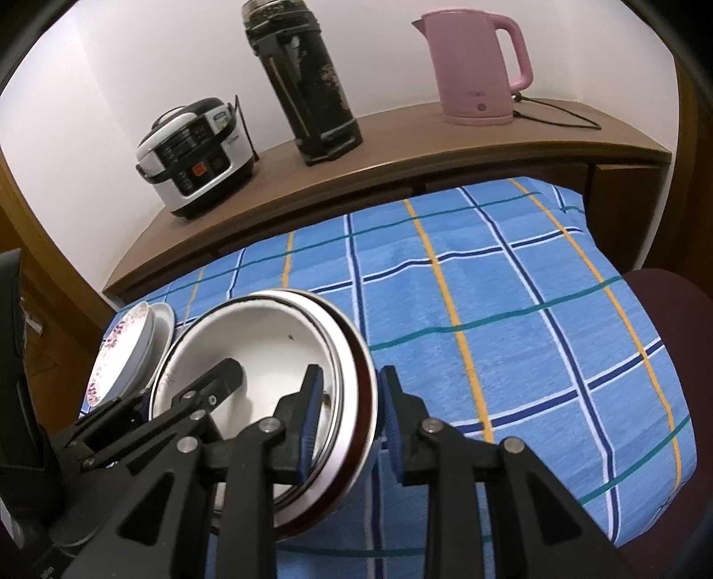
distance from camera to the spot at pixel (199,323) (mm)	139
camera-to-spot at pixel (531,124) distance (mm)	328
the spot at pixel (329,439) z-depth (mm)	86
